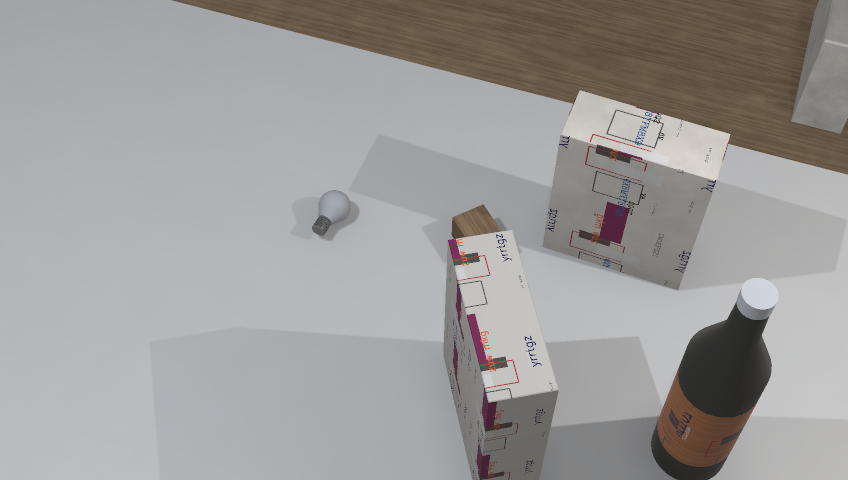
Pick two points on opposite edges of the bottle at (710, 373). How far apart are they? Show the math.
True size: about 7.2 cm
Opposite edges: (682, 359), (758, 398)
Size in the image = sqrt((758 - 682)^2 + (398 - 359)^2) = 85 px
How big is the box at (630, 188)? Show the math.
True size: about 15.8 cm
Opposite edges: (555, 165), (705, 212)
Size in the image = sqrt((705 - 555)^2 + (212 - 165)^2) = 157 px
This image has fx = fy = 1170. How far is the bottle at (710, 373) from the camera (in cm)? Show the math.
Depth = focal length * true size / size in the image = 1170 * 7.2 / 85 = 99.1 cm
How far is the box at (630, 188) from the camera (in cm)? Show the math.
Depth = focal length * true size / size in the image = 1170 * 15.8 / 157 = 117.7 cm
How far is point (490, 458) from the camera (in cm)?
107.8
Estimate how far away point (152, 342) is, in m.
1.260
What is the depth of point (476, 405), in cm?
105.5
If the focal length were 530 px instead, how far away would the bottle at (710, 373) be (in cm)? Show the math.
Depth = focal length * true size / size in the image = 530 * 7.2 / 85 = 44.9 cm
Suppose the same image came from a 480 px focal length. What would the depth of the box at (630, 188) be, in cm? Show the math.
Depth = focal length * true size / size in the image = 480 * 15.8 / 157 = 48.3 cm
